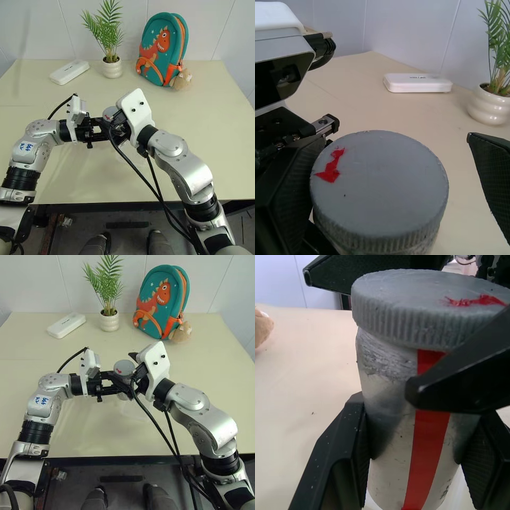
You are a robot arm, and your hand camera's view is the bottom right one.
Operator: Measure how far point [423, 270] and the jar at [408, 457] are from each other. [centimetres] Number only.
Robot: 6.8
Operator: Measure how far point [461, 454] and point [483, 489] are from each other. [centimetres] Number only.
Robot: 1.4
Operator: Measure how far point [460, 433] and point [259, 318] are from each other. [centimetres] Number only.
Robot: 40.5
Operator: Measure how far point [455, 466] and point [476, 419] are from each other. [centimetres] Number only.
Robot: 2.4
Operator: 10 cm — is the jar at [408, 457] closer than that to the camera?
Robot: yes
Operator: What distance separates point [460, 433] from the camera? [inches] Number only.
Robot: 2.5
